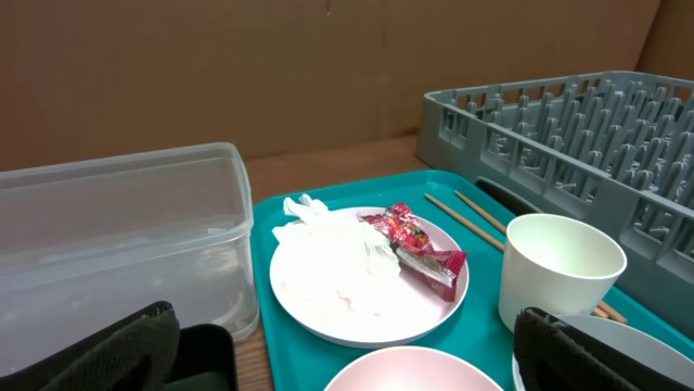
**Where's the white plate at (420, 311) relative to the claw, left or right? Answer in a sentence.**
Relative to the end effector, the white plate at (420, 311) falls on the right.

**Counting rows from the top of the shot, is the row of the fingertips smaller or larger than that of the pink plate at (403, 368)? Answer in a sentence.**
The row number is smaller for the fingertips.

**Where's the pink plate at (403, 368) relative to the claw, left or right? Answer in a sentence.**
Relative to the end effector, the pink plate at (403, 368) falls on the right.

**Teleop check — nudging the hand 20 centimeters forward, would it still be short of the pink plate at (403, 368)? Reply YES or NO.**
NO

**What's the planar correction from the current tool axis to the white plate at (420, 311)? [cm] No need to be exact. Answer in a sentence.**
The gripper should go 6 centimeters to the right and 15 centimeters down.

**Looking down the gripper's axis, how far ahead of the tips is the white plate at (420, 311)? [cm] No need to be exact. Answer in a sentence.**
Only counting the approach direction, the white plate at (420, 311) is forward of the fingertip plane by 16 centimeters.

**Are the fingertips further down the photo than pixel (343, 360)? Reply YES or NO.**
NO.

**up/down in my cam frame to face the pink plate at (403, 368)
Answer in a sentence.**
In the gripper's camera frame, the direction toward the pink plate at (403, 368) is down.

